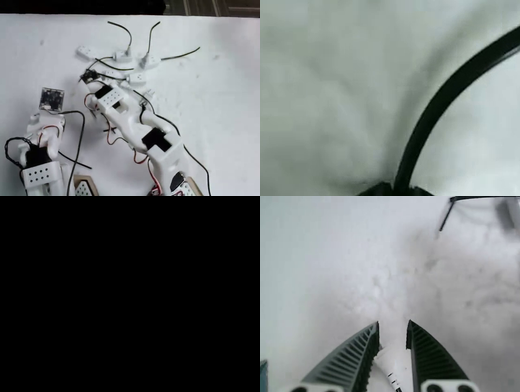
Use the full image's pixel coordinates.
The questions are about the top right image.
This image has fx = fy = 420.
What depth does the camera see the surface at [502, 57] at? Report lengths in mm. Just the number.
106
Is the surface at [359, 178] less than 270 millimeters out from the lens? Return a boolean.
True
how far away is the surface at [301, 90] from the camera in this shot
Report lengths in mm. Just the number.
117
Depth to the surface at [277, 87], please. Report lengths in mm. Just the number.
117
